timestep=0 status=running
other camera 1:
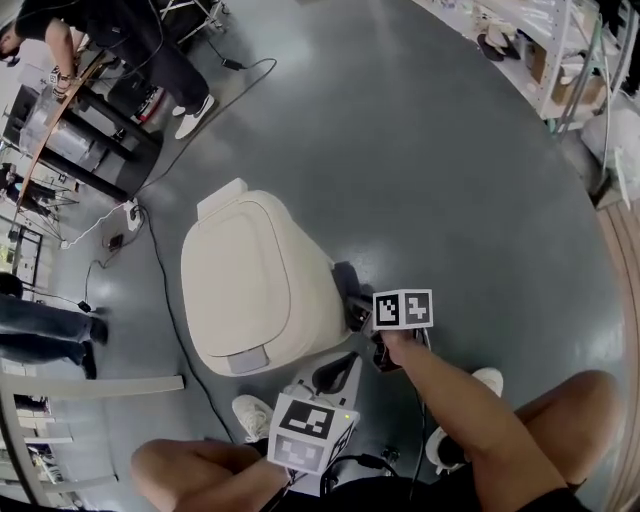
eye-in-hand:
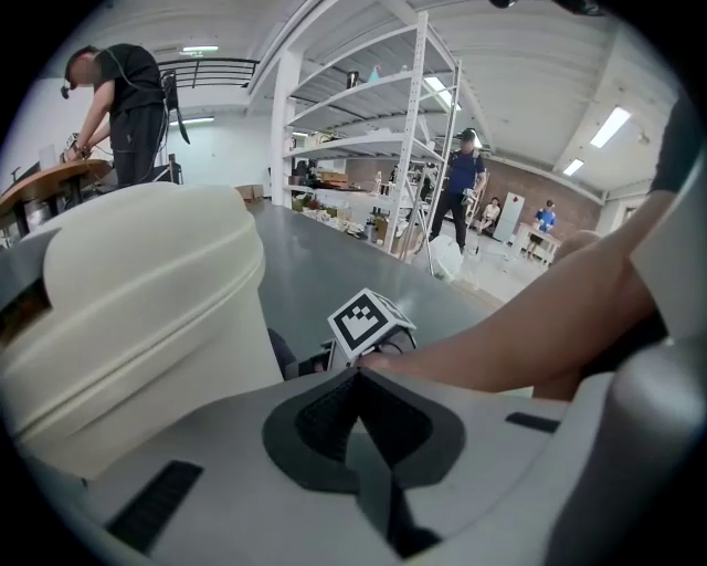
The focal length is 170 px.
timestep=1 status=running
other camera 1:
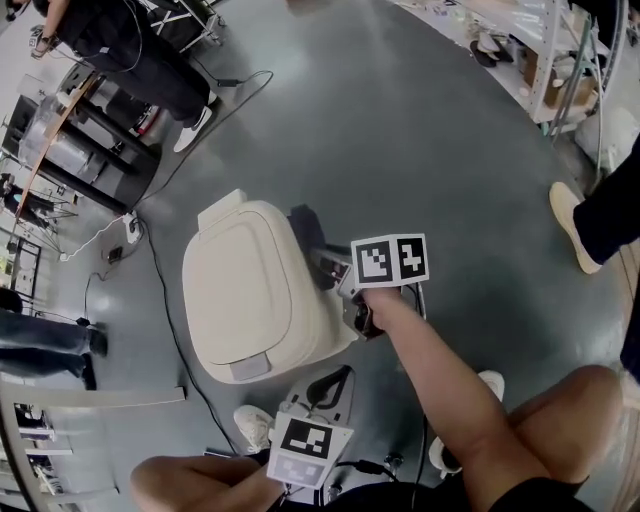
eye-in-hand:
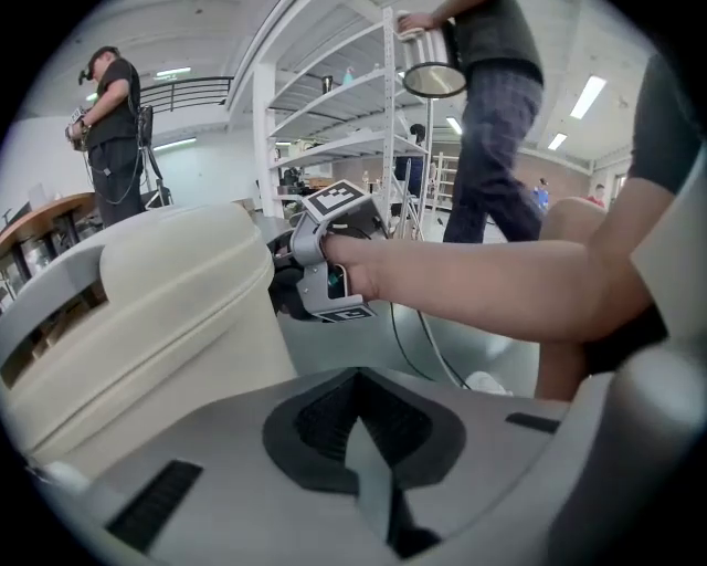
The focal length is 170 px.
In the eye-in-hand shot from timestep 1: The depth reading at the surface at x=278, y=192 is 2.02 meters.
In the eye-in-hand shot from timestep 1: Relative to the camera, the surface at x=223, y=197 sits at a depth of 3.82 meters.
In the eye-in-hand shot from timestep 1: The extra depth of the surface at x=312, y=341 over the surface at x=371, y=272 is 0.34 meters.
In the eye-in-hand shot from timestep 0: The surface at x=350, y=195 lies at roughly 1.23 meters from the camera.
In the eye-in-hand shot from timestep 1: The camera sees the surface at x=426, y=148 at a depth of 1.08 meters.
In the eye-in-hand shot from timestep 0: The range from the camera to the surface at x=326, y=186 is 1.55 meters.
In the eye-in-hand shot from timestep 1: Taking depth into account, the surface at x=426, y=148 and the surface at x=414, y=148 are 0.15 meters apart.
